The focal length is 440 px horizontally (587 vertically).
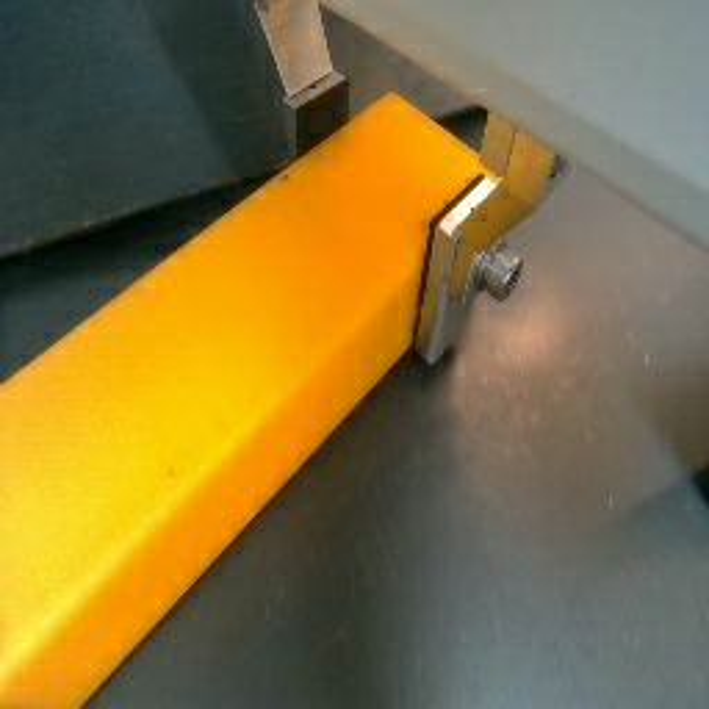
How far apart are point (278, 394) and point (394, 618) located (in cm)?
5.2

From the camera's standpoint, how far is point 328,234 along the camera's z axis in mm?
114

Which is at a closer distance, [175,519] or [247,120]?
[175,519]

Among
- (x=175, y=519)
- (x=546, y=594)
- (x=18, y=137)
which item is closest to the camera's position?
(x=175, y=519)

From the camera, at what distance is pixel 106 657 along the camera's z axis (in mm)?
95

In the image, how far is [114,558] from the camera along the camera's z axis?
0.081m

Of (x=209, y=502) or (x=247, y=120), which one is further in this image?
(x=247, y=120)

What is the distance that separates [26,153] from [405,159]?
5.37 inches

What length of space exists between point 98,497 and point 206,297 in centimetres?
4.0

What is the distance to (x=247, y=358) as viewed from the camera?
0.322 feet

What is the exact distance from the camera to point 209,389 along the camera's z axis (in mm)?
95

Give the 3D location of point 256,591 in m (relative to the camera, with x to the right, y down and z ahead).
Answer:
(-0.023, 0.045, 0.111)

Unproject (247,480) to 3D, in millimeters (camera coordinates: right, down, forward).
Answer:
(-23, 21, 100)

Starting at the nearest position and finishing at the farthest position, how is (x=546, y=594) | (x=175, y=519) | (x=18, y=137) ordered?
(x=175, y=519) < (x=546, y=594) < (x=18, y=137)

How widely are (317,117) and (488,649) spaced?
119mm

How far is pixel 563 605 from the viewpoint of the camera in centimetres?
10.8

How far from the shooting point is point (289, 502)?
12.1cm

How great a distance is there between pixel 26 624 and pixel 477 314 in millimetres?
136

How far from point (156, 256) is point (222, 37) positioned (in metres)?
0.069

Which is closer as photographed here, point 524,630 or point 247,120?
point 524,630

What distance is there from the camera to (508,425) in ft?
0.431

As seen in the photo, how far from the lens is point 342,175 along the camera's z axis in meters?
0.124

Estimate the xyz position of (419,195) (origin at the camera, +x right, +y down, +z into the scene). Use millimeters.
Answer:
(21, -34, 121)
